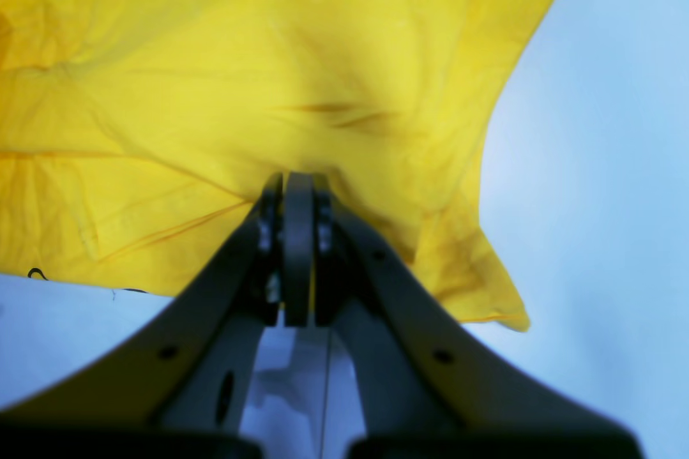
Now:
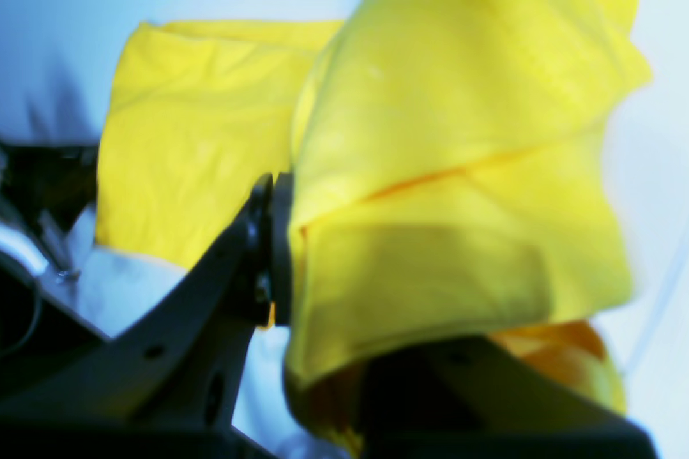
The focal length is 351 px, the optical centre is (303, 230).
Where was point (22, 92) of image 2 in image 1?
out of view
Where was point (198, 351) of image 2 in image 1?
on the gripper
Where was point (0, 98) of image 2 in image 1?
out of view
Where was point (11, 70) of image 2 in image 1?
out of view
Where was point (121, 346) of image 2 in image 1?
on the gripper
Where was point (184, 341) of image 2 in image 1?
on the gripper
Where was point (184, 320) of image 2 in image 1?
on the gripper
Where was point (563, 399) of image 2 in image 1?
on the gripper
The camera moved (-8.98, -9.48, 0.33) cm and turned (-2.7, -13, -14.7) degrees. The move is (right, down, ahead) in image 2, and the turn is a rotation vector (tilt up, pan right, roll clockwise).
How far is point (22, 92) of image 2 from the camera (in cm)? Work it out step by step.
Same point in image 1: out of view, so can't triangulate
Depth by eye ≈ 39.2 cm
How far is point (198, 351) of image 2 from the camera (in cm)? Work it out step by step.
Same point in image 1: it moves with the camera, so can't triangulate
Depth by eye ≈ 6.3 cm
